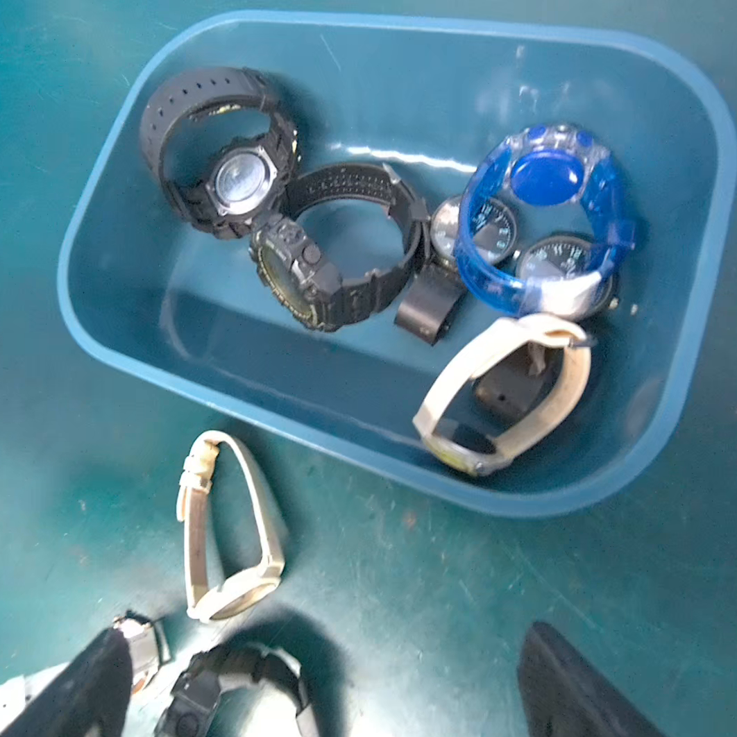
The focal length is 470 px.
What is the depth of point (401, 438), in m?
0.218
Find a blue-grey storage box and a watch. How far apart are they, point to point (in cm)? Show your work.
Blue-grey storage box: pixel (408, 91), depth ≈ 21.5 cm
Watch: pixel (329, 299), depth ≈ 19.7 cm
Offset across the image ≈ 10.0 cm
Depth offset = 21.5 - 19.7 = 1.8 cm
Straight-line distance = sqrt(offset across the image^2 + depth offset^2) = sqrt(10.0^2 + 1.8^2) = 10.2 cm
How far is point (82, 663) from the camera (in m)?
0.081
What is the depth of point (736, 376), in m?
0.190
